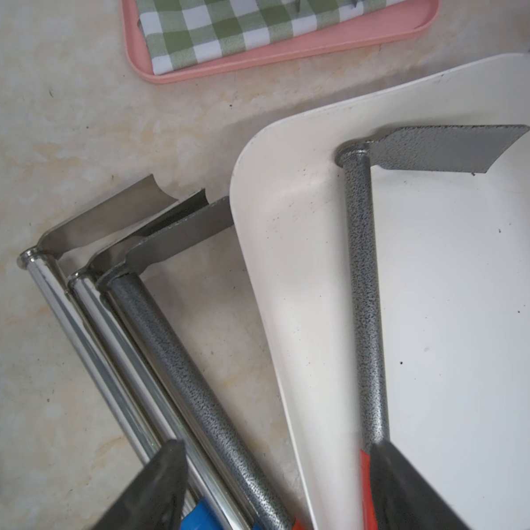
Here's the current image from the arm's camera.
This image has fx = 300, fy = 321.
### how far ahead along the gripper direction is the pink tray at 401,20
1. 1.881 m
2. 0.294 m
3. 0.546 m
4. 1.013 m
2. 0.294 m

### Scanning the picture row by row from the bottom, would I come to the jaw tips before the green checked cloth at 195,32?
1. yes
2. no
1. yes

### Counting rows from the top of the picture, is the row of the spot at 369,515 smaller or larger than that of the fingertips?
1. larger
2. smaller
1. larger

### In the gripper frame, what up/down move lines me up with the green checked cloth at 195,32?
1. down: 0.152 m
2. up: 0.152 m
2. up: 0.152 m

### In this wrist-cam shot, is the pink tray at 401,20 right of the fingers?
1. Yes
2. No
1. Yes

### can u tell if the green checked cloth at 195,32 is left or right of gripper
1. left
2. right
1. left

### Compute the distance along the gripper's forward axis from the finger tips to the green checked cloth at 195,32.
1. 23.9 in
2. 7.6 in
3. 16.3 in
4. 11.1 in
4. 11.1 in

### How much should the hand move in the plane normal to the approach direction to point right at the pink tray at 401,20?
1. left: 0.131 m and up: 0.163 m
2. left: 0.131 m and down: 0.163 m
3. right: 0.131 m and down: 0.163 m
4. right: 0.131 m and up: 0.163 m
4. right: 0.131 m and up: 0.163 m

